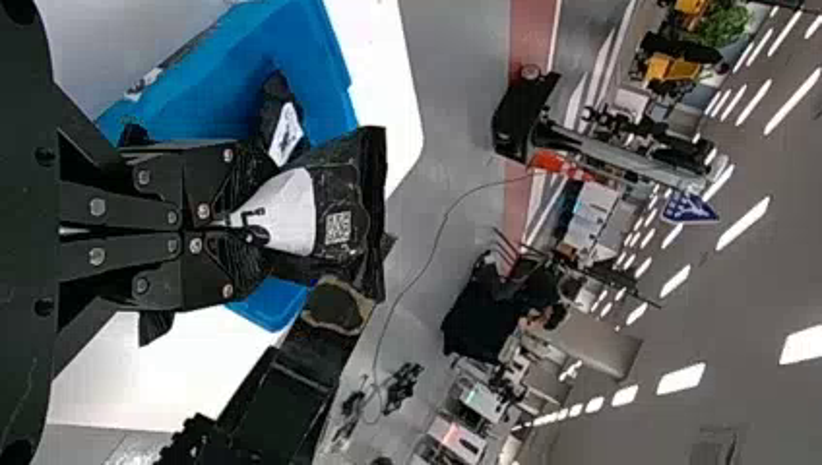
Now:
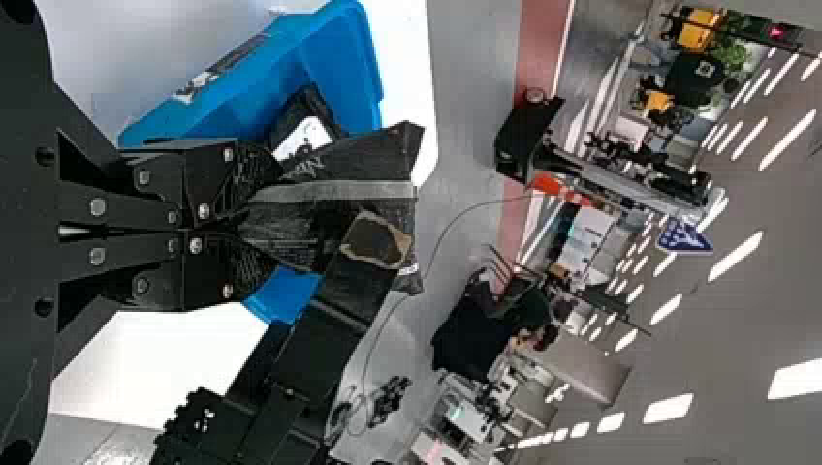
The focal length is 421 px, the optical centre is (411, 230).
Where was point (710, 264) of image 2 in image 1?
[717, 233]
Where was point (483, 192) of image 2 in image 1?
[483, 174]
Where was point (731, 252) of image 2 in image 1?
[739, 220]
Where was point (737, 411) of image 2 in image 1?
[750, 378]
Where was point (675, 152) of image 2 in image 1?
[677, 120]
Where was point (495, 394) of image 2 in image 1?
[508, 374]
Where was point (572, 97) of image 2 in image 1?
[569, 72]
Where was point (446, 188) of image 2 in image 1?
[444, 173]
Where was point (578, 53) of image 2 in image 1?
[573, 25]
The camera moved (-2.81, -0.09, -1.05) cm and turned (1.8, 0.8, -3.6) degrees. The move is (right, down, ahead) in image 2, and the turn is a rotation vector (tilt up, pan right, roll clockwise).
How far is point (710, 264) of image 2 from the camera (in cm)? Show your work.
Same point in image 1: (717, 233)
Lens distortion: small
Corrected for the turn = (717, 233) rotated by (-1.8, -0.8, 3.6) degrees = (707, 265)
Shift in x = 707 − 710 = -3 px, too small to triangulate
Depth ≈ 553.9 cm
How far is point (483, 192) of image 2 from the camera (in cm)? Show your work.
Same point in image 1: (483, 174)
Lens distortion: small
Corrected for the turn = (483, 174) rotated by (-1.8, -0.8, 3.6) degrees = (480, 192)
Shift in x = 480 − 483 = -3 px, too small to triangulate
Depth ≈ 368.1 cm
